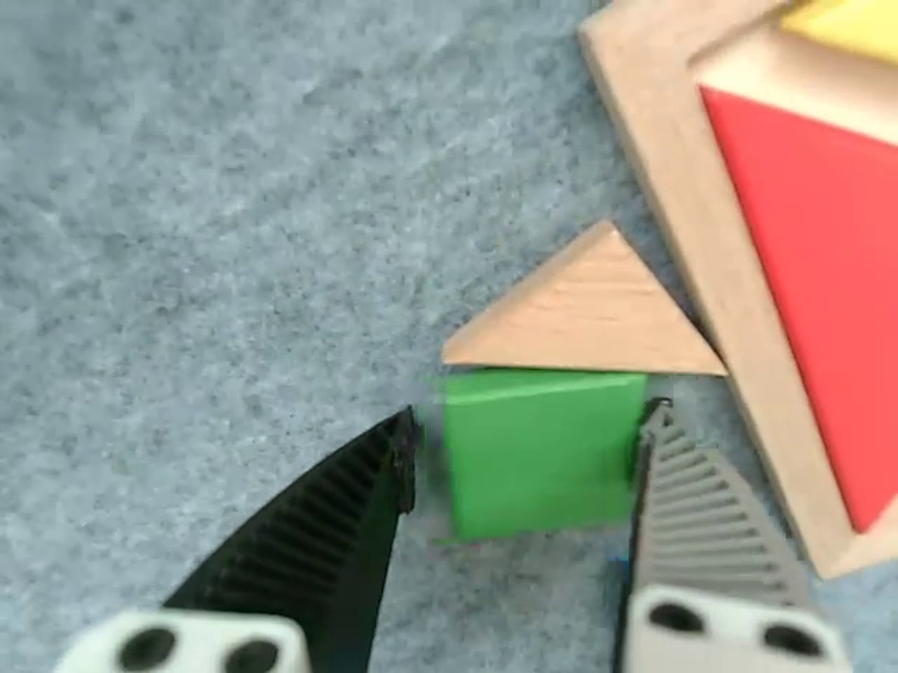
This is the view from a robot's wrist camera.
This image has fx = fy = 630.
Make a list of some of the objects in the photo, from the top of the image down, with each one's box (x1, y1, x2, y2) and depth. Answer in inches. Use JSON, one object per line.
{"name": "red block", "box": [703, 88, 898, 531], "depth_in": 3.6}
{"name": "wooden triangle block", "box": [442, 222, 725, 376], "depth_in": 3.9}

